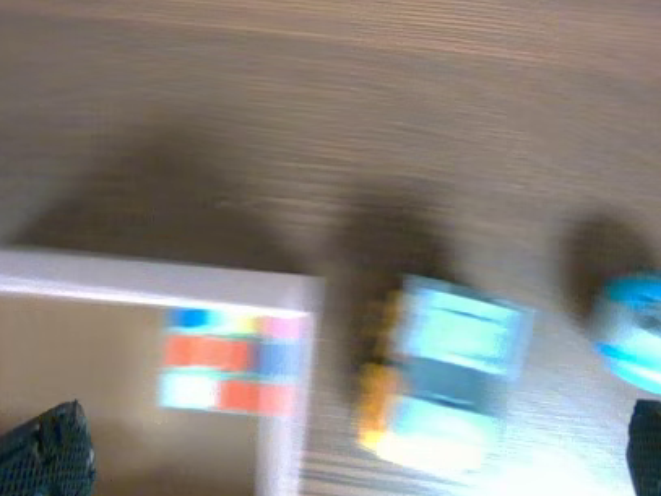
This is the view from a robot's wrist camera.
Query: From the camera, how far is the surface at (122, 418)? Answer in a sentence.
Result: It's 31.4 cm away.
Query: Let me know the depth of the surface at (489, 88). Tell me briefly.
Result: Maybe 29.3 cm.
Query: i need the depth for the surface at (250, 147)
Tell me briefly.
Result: Approximately 29.9 cm.
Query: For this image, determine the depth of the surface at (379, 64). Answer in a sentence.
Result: That's 29.3 cm.
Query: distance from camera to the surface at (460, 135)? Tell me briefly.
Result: Maybe 29.6 cm.
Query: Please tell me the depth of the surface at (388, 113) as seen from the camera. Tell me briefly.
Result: 29.6 cm, roughly.
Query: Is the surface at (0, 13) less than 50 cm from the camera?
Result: Yep.
